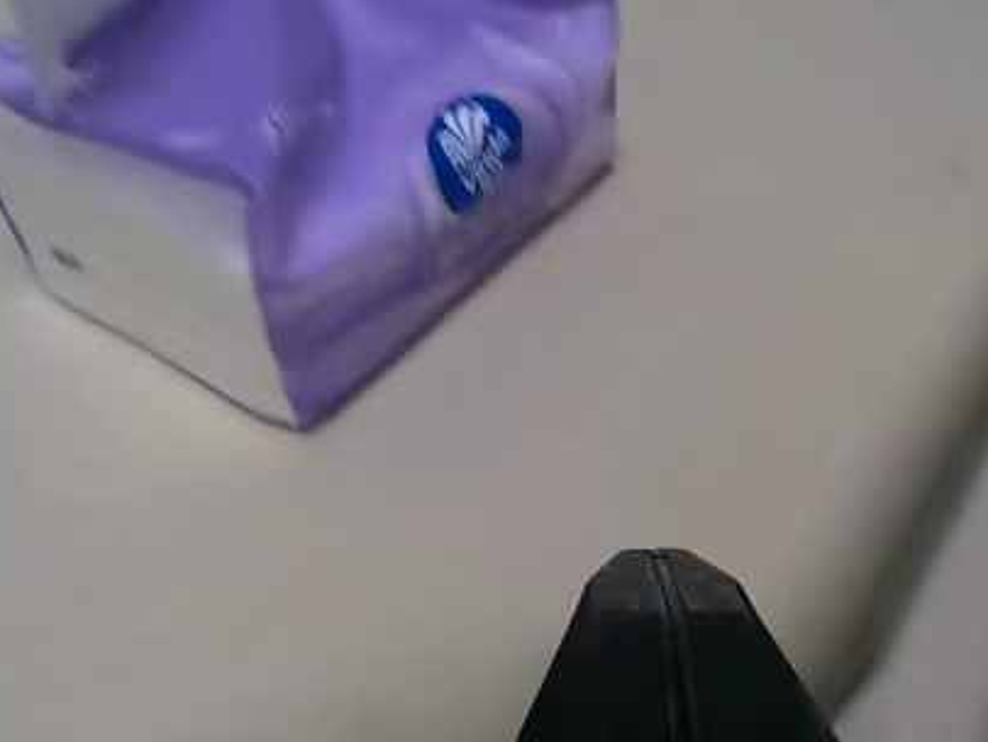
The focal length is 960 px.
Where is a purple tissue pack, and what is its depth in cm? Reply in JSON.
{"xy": [264, 169], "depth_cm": 16.3}
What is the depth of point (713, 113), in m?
0.269
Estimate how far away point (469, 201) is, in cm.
19.2
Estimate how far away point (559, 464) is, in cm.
18.7
